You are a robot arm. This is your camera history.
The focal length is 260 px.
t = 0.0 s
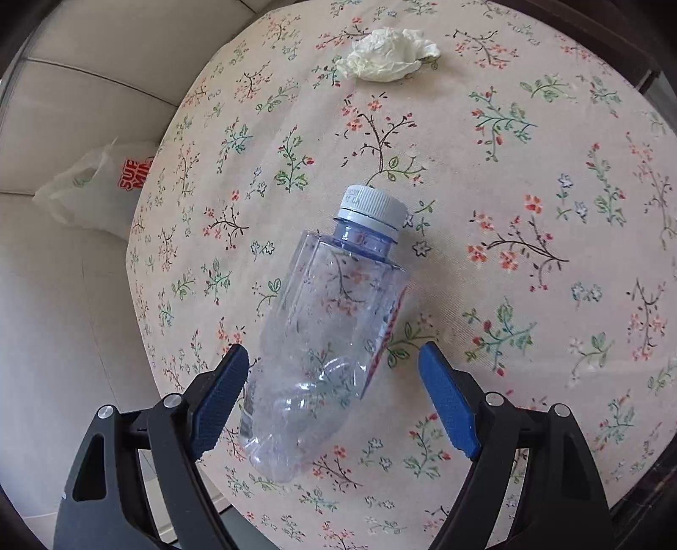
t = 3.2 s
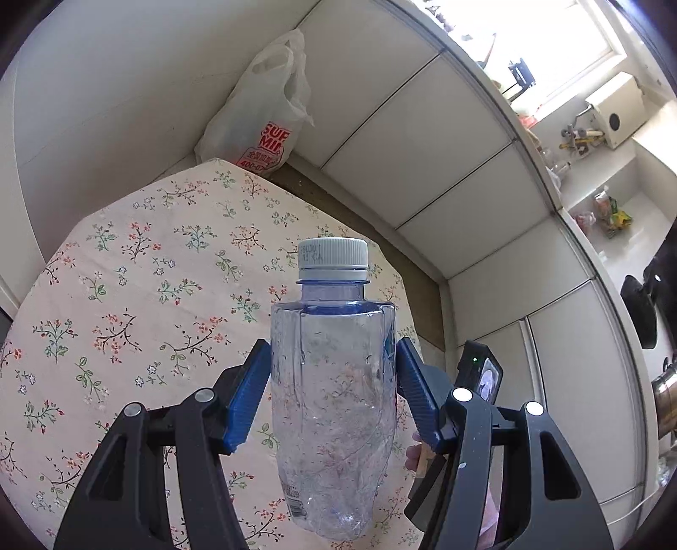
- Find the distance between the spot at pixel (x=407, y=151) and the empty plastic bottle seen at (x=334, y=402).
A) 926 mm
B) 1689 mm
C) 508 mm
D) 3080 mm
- A)
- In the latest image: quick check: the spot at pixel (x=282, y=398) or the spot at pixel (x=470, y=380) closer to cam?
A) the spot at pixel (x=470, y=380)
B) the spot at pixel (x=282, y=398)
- B)
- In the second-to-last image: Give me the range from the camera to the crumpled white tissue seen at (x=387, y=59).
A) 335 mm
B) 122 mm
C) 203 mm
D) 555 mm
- B)
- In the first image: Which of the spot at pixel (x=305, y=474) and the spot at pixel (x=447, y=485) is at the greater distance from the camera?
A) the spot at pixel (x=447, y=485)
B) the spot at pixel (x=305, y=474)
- B)
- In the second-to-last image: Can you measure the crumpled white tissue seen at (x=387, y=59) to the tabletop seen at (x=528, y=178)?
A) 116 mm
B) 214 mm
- A)
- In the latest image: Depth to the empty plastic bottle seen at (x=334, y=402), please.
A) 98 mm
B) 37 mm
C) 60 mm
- A)
